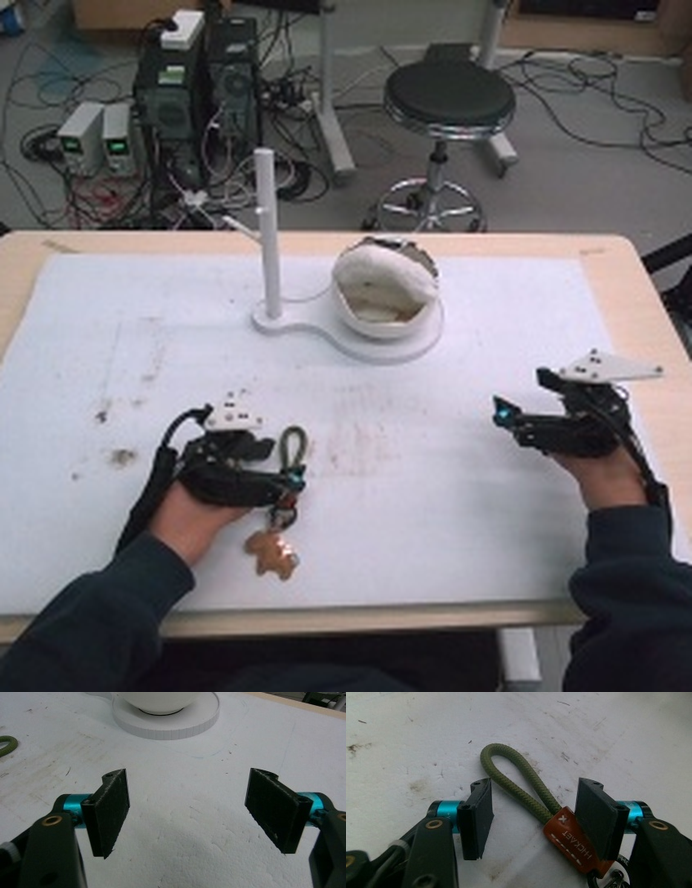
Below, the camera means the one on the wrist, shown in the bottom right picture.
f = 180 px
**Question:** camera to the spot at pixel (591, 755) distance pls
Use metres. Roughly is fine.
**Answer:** The spot at pixel (591, 755) sits about 0.15 metres away.

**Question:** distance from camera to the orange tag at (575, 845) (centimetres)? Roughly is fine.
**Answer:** 10 centimetres from the camera.

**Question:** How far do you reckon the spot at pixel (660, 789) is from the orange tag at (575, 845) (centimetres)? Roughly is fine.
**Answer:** I'd say 10 centimetres.

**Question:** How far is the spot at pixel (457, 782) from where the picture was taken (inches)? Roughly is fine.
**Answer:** Estimated at 4 inches.

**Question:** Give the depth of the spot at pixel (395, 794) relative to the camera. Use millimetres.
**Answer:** Around 103 millimetres.

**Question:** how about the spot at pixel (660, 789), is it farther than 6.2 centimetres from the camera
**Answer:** yes

